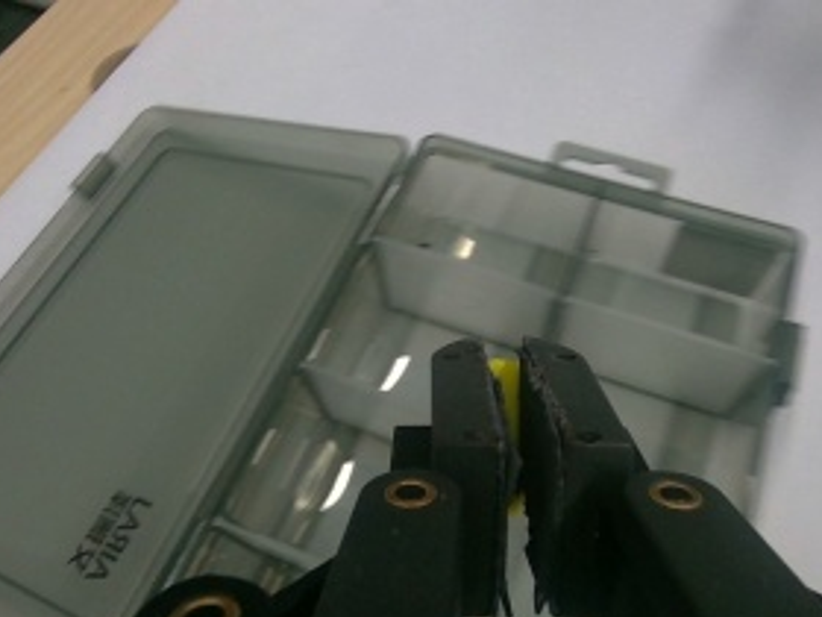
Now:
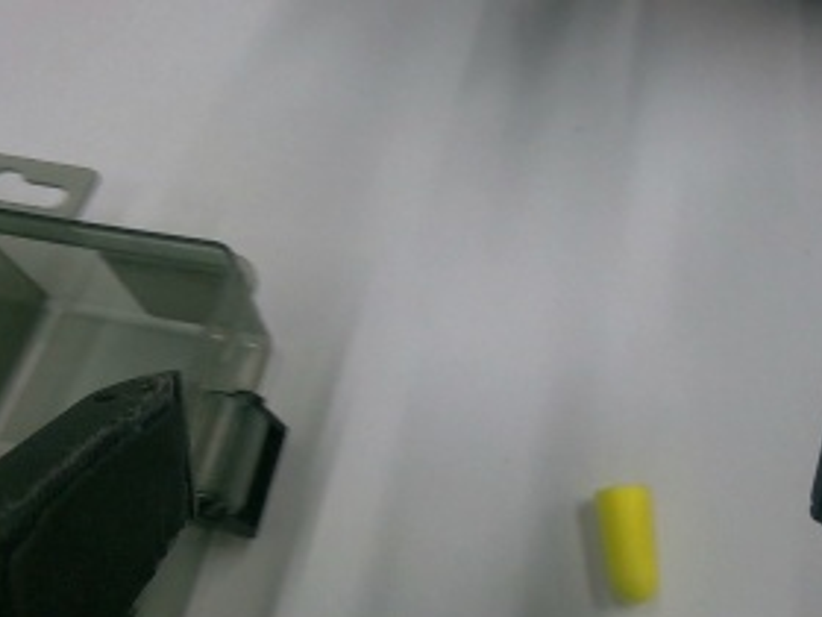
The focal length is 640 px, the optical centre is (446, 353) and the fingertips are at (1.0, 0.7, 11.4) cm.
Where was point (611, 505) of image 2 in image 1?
out of view
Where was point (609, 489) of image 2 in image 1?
out of view
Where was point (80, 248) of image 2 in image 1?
[674, 219]
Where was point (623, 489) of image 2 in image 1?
out of view
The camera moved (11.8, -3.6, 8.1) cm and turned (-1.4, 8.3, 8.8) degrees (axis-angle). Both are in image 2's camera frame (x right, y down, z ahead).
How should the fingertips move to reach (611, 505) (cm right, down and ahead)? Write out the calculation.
Match in image 1: out of view, so can't triangulate
Estimated depth: about 14.2 cm
Right of the camera = (x - centre x) * depth / focal length = (611 - 446) * 14.2 / 640 = 3.7 cm
Down from the camera = (y - centre y) * depth / focal length = (505 - 353) * 14.2 / 640 = 3.4 cm
Offset = (right, down, depth) - fingertips = (3.7, 3.4, 14.2) - (1.0, 0.7, 11.4) = (2.7, 2.7, 2.8) cm
If I closed now, would that point be between the fingertips? no
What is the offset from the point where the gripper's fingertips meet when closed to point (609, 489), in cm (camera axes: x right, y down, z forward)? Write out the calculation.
Match in image 1: out of view, so can't triangulate
Estimated depth: about 14.4 cm
Right of the camera = (x - centre x) * depth / focal length = (609 - 446) * 14.4 / 640 = 3.7 cm
Down from the camera = (y - centre y) * depth / focal length = (489 - 353) * 14.4 / 640 = 3.1 cm
Offset = (right, down, depth) - fingertips = (3.7, 3.1, 14.4) - (1.0, 0.7, 11.4) = (2.7, 2.4, 3.0) cm
If I closed now, would that point be between the fingertips? no
